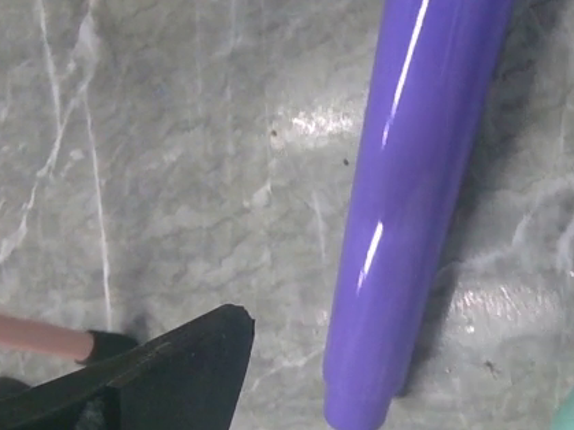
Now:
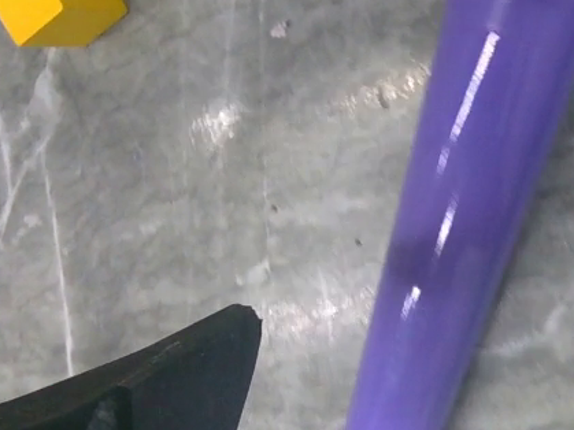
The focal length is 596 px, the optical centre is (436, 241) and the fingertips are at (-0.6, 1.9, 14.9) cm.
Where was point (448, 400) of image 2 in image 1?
[416, 321]
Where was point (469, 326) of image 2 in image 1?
[427, 252]
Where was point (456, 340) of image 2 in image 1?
[418, 266]
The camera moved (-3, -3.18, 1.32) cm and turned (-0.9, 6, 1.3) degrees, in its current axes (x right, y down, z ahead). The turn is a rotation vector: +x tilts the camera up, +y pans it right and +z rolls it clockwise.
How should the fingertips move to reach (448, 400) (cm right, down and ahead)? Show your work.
In image 1: (416, 321)
Lens distortion: small
Without the rotation = (416, 321) rotated by (0.9, -6, -1.3) degrees = (355, 313)
Parallax in x = 355 - 448 = -93 px
Pixels from centre = 355 - 436 = -81 px
Depth = (focal length × move right - pixels from centre × move ahead) / parallax = (596 × (-3) - (-81) × 1.32) / (-93) = (-1788 - (-106.92)) / (-93) = -1681.08 / (-93) = 18.1 cm
Right of the camera = (x - centre x) × depth / focal length = (448 - 436) × 18.1 / 596 = 0.4 cm
Down from the camera = (y - centre y) × depth / focal length = (400 - 241) × 18.1 / 596 = 4.8 cm
From the fingertips = (right, down, depth) - fingertips = (0.4, 4.8, 18.1) - (-0.6, 1.9, 14.9) = (1.0, 2.9, 3.2) cm
If I closed now, would that point be between the fingertips? no
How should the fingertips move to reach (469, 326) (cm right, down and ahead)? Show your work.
In image 1: (427, 252)
Lens distortion: small
Without the rotation = (427, 252) rotated by (0.9, -6, -1.3) degrees = (364, 244)
Parallax in x = 364 - 469 = -105 px
Pixels from centre = 364 - 436 = -72 px
Depth = (focal length × move right - pixels from centre × move ahead) / parallax = (596 × (-3) - (-72) × 1.32) / (-105) = (-1788 - (-95.04)) / (-105) = -1692.96 / (-105) = 16.1 cm
Right of the camera = (x - centre x) × depth / focal length = (469 - 436) × 16.1 / 596 = 0.9 cm
Down from the camera = (y - centre y) × depth / focal length = (326 - 241) × 16.1 / 596 = 2.3 cm
From the fingertips = (right, down, depth) - fingertips = (0.9, 2.3, 16.1) - (-0.6, 1.9, 14.9) = (1.5, 0.4, 1.2) cm
If I closed now, would that point be between the fingertips? maybe
